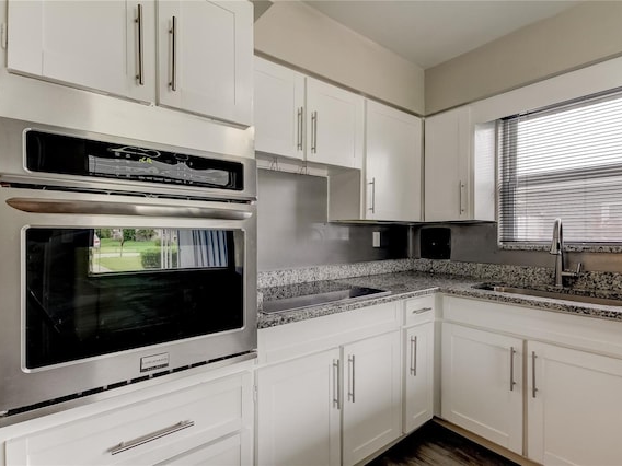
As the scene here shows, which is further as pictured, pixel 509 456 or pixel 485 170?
pixel 485 170

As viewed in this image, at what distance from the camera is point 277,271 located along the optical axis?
2.10 meters

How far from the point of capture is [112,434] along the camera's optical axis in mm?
988

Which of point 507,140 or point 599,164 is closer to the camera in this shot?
point 599,164

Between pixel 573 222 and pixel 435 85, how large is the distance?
1.39 meters

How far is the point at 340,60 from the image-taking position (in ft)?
7.02

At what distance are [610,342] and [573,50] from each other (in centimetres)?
166

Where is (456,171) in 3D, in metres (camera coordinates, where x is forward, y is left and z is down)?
(2.46, -1.05, -0.45)

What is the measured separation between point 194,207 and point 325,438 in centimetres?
121

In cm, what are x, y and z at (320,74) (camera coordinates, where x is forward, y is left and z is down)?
(204, -6, -95)

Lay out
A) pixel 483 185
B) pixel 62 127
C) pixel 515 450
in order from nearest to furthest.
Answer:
pixel 62 127
pixel 515 450
pixel 483 185

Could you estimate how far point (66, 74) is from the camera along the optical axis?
92 centimetres

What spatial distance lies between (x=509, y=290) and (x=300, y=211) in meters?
1.49

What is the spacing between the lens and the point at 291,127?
1840 mm

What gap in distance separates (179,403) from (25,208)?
0.72 m

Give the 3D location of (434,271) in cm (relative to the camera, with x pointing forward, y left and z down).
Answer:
(285, -103, 32)

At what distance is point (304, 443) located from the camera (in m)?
1.49

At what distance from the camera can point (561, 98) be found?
2072mm

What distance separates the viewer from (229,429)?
1200mm

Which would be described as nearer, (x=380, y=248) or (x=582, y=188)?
(x=582, y=188)

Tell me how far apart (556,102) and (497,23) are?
62cm

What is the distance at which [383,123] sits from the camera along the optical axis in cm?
232

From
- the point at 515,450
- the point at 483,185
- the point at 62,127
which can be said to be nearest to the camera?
the point at 62,127
